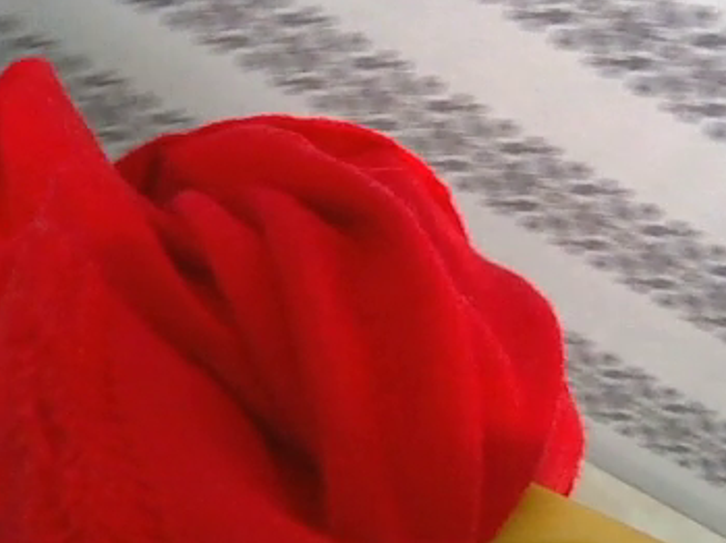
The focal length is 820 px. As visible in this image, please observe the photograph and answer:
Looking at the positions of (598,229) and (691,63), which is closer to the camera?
(691,63)

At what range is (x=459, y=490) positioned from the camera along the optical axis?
74 millimetres

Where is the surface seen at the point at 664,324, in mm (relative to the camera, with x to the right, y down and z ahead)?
(234, 40, 628)

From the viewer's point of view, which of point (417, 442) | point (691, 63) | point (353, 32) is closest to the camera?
point (417, 442)

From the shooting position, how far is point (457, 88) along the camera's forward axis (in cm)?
55.2

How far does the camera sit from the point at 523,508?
7.8 cm

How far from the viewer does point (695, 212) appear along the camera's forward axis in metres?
0.563

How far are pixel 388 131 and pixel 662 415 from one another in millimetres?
335

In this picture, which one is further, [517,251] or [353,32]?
[517,251]

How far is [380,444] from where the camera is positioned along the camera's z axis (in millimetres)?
75

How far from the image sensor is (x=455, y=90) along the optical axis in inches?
21.78

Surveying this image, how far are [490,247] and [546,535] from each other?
1.833ft

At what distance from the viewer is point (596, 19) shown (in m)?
0.498

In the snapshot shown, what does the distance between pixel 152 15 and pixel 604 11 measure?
314 mm

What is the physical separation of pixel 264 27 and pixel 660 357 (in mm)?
397

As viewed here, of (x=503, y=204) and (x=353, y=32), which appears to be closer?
(x=353, y=32)

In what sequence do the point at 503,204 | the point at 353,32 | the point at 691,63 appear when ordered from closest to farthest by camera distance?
1. the point at 691,63
2. the point at 353,32
3. the point at 503,204

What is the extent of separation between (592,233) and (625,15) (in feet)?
0.547

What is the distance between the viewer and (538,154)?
0.567 metres

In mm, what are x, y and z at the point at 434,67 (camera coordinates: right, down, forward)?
(49, -140, 547)

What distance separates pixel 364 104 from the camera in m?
0.579

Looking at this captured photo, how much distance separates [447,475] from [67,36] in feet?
2.003

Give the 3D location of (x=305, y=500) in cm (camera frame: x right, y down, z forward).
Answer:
(-0.5, 2.2, 8.1)
